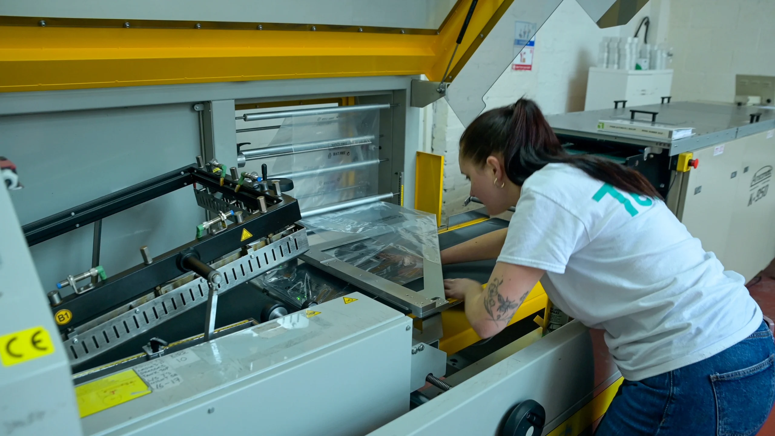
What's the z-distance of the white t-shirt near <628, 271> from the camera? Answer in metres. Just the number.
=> 1.797
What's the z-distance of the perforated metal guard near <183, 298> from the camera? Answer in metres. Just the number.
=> 1.605
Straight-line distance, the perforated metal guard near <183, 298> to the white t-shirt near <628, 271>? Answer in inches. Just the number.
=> 40.5
